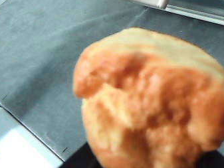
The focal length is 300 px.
I need the width of the golden-brown bread seen at (153, 108).
0.047 m

distance camera the golden-brown bread seen at (153, 108)
0.079 m

